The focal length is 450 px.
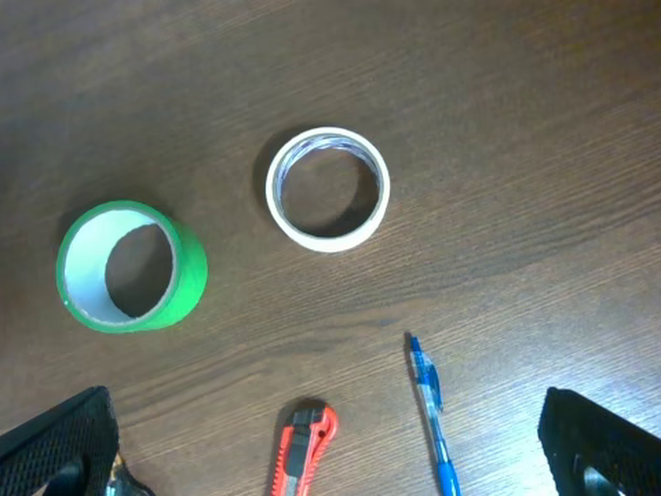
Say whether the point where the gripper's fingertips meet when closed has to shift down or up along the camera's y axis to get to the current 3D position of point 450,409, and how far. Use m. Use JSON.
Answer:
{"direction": "down", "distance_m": 0.083}

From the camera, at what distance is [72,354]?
344 millimetres

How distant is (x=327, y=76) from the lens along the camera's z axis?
367mm

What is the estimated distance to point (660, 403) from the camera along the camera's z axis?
316 mm

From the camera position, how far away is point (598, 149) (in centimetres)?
34.5

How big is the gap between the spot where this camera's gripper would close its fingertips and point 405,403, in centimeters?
24.9

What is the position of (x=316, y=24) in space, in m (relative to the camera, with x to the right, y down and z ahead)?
(-0.012, -0.189, 0.375)

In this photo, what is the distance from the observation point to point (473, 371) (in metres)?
0.33

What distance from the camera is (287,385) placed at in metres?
0.33

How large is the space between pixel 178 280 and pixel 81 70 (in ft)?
0.73

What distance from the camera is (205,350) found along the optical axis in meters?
0.34

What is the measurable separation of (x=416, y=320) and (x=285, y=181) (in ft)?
0.48

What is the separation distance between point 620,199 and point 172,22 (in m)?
0.39

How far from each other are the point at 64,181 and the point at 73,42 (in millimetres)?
126

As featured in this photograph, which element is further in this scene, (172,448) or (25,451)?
(172,448)

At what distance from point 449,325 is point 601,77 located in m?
0.23

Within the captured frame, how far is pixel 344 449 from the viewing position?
0.32 metres

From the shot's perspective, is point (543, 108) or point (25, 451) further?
point (543, 108)

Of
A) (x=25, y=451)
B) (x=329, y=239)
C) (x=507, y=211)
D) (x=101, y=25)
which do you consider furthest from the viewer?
(x=101, y=25)

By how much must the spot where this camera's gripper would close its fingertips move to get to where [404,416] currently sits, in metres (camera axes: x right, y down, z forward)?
(0.053, 0.088, 0.229)

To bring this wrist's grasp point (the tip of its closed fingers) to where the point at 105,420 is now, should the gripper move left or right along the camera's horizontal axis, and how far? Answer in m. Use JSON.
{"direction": "left", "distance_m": 0.046}

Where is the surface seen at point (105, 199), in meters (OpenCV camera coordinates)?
(-0.182, -0.040, 0.362)

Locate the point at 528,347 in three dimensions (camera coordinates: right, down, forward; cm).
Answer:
(14.5, 7.3, 32.6)

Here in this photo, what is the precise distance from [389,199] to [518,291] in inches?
4.69

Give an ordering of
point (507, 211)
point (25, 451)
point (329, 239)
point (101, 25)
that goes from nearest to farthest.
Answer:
point (25, 451), point (329, 239), point (507, 211), point (101, 25)

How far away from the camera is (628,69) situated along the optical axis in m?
0.35

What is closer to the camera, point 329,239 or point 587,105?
point 329,239
